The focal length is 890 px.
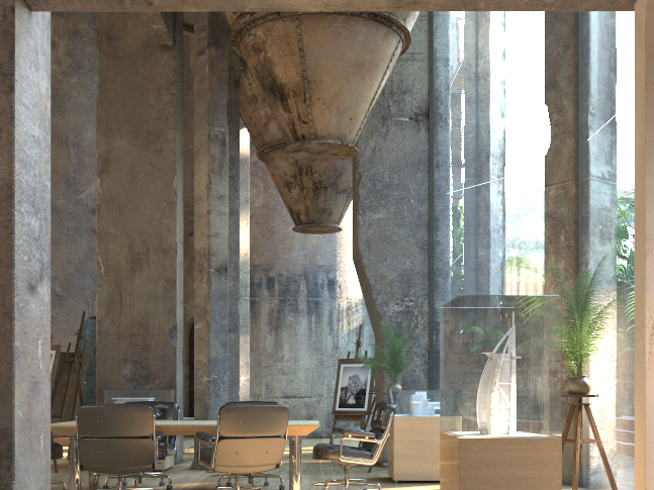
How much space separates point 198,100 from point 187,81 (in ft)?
28.7

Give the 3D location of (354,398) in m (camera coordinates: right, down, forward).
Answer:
(0.45, 2.48, 14.27)

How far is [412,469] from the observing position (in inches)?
367

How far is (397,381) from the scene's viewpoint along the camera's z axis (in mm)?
11445

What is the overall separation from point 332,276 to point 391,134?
24.1ft

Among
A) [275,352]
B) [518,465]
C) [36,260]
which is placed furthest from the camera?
[275,352]

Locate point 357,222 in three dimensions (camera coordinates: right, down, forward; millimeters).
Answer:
(394, -276, 11795)

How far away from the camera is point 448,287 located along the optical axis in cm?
2543

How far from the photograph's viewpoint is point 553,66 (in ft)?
32.8

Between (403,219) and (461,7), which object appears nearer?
(461,7)

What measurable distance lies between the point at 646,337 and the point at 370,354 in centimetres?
1439

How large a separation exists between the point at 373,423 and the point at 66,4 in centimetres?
460

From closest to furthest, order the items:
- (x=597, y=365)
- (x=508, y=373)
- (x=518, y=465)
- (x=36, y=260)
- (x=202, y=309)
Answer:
(x=518, y=465) < (x=36, y=260) < (x=202, y=309) < (x=597, y=365) < (x=508, y=373)

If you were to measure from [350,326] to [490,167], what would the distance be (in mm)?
10572

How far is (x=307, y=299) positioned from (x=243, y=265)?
293 centimetres

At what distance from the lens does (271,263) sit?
1871 centimetres

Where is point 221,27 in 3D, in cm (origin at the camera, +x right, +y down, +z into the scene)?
(-134, -272, 1188)

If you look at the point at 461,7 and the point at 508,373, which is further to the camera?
the point at 508,373

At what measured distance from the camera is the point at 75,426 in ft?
24.8

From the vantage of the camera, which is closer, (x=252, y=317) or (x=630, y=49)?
(x=630, y=49)

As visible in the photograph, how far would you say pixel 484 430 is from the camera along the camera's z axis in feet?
110

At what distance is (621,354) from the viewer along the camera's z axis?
25989 millimetres

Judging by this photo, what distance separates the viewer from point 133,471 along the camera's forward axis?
717 centimetres
